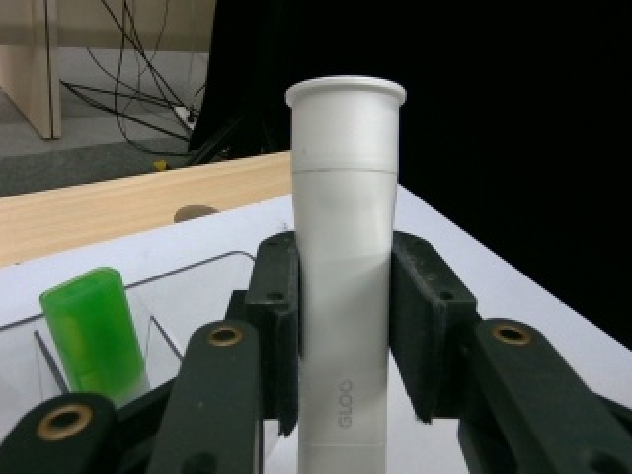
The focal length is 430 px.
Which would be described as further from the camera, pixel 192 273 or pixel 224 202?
pixel 224 202

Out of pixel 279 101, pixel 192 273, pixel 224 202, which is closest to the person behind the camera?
pixel 192 273

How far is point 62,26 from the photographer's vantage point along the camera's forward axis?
1352 mm

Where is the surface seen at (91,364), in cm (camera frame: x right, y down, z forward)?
(-7.2, 4.1, 13.5)

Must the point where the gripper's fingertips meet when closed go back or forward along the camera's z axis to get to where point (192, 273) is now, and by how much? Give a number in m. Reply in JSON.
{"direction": "forward", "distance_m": 0.062}

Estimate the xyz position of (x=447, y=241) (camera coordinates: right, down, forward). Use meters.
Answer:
(0.140, 0.005, 0.459)

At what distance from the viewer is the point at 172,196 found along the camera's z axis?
0.408m

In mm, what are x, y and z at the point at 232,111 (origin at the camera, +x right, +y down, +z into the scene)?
(-282, -422, 1435)

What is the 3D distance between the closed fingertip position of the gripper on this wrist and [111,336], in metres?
0.081

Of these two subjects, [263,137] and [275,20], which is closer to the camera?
[275,20]

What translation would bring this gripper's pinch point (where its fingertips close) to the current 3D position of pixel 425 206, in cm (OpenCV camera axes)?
(12.1, -4.3, 39.1)

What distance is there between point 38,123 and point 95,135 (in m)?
0.194

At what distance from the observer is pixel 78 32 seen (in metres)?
1.389

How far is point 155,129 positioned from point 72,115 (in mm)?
320

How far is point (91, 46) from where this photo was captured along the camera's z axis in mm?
1438

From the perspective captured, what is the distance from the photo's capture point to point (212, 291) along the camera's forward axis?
187mm

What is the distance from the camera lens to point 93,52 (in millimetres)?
1894

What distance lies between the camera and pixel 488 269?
44.2cm

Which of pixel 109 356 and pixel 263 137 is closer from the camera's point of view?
pixel 109 356

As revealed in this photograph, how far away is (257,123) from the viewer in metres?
1.414

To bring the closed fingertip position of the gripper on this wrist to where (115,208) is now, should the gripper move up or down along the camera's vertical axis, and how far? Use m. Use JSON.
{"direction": "up", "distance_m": 0.033}

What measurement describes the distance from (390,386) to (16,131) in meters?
1.735

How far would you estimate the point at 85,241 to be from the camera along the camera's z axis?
0.329 m

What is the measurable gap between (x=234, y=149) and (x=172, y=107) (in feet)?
2.165

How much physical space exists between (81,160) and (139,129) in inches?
13.45

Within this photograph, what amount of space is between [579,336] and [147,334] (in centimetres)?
39.0

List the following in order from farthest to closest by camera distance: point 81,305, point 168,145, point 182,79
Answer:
point 182,79 → point 168,145 → point 81,305
